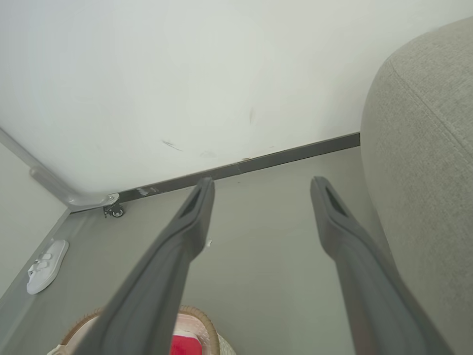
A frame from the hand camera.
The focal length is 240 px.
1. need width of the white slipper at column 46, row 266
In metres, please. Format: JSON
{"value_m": 0.07}
